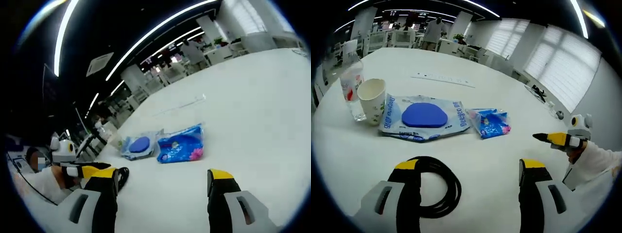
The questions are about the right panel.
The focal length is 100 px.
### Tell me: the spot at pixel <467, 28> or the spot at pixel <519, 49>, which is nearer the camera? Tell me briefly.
The spot at pixel <519, 49>, it seems.

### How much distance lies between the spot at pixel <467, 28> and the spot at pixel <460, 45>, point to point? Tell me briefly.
~338 cm

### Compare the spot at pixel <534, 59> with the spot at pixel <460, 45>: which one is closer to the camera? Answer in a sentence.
That would be the spot at pixel <534, 59>.

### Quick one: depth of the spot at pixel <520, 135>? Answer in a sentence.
It's about 34 cm away.

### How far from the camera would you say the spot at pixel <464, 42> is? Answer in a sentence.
The depth is 288 cm.

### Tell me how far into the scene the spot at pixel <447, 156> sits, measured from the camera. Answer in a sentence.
The camera is 19 cm from the spot at pixel <447, 156>.

